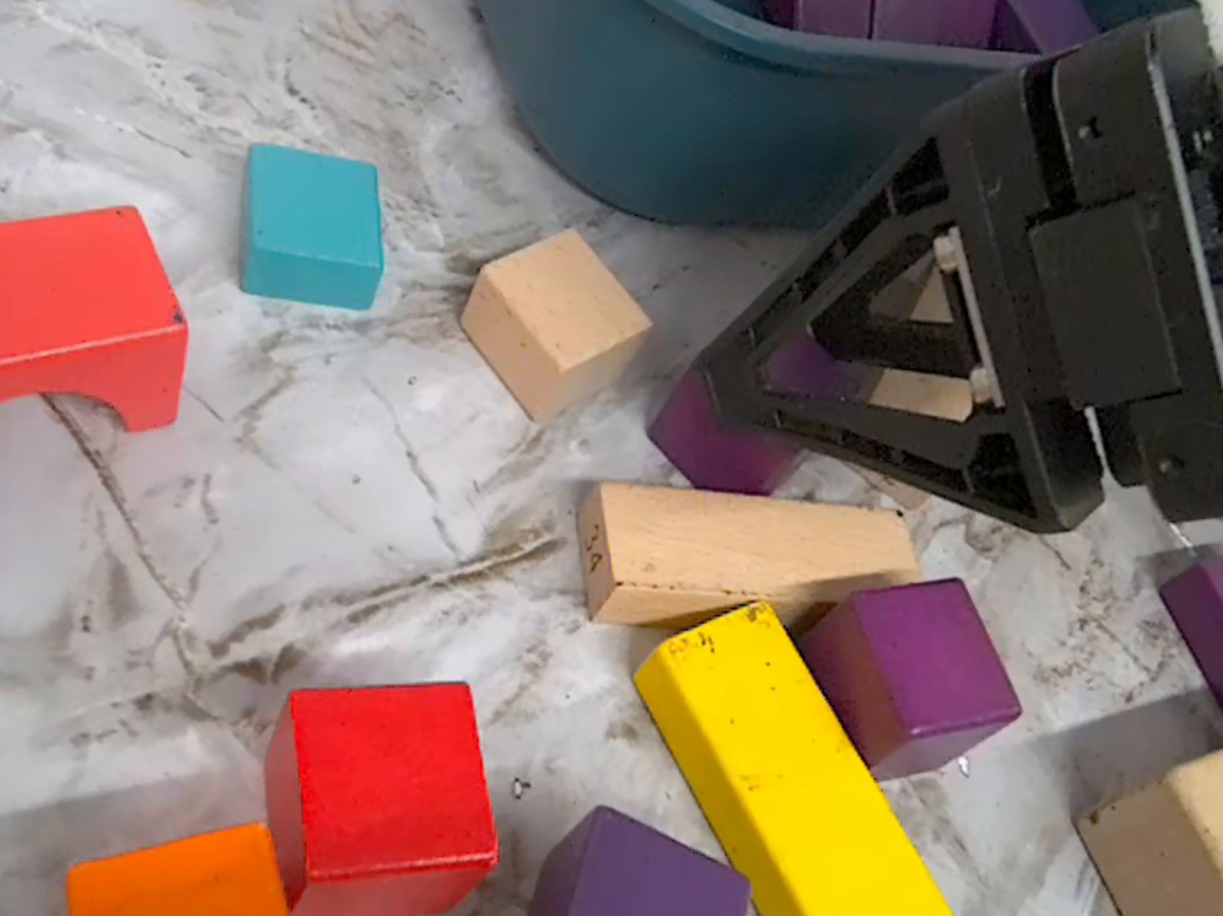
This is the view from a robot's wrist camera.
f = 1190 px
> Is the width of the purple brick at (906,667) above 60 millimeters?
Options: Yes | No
No
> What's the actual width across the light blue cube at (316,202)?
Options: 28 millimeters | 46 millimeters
28 millimeters
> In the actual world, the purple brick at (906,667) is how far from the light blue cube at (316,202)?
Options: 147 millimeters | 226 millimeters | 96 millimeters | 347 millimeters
147 millimeters
